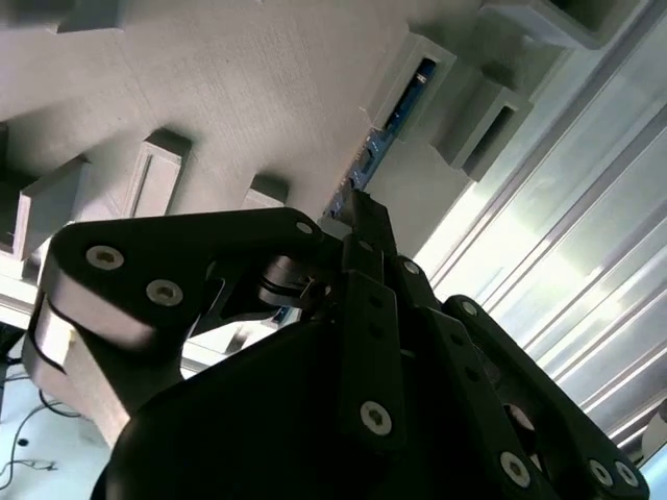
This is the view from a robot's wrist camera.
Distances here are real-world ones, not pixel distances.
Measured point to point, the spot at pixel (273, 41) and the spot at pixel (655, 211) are twenty centimetres apart.
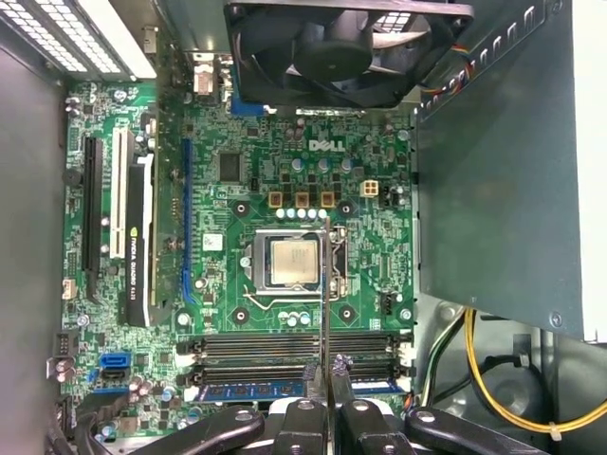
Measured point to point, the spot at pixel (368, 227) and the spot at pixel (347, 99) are nine centimetres apart.
